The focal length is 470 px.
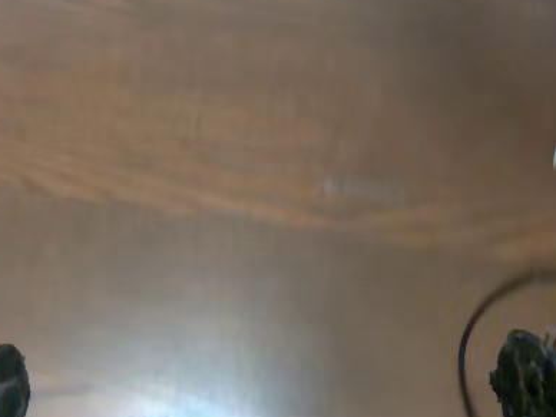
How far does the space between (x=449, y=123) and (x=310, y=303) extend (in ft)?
0.694

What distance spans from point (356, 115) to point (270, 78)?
0.308ft

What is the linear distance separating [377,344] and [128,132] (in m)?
0.319

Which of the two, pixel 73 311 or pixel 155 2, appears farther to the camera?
pixel 155 2

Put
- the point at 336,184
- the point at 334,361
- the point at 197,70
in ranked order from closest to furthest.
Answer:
1. the point at 334,361
2. the point at 336,184
3. the point at 197,70

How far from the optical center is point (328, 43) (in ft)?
1.542

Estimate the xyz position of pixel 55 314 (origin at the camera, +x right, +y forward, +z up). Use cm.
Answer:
(-22.1, 44.6, -10.5)

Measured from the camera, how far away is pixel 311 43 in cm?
47.2

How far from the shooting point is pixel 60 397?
43.1cm

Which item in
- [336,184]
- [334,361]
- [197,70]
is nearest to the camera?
[334,361]

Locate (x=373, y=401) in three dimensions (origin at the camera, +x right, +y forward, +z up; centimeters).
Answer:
(8.2, 40.8, -16.9)

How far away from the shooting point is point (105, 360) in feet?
1.424

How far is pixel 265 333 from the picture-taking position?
0.426 meters

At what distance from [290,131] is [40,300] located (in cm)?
30.0

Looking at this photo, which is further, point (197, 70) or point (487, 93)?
point (197, 70)

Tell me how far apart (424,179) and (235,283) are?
0.656 ft

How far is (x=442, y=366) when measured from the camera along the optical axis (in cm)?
40.8

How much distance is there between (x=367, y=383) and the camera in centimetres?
41.1

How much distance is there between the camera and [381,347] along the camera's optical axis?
415 mm

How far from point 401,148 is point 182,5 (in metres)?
0.276

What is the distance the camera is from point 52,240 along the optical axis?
1.507 ft

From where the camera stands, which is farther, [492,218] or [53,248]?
[53,248]

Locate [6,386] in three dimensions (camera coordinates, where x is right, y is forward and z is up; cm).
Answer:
(-5.3, 8.7, -3.5)
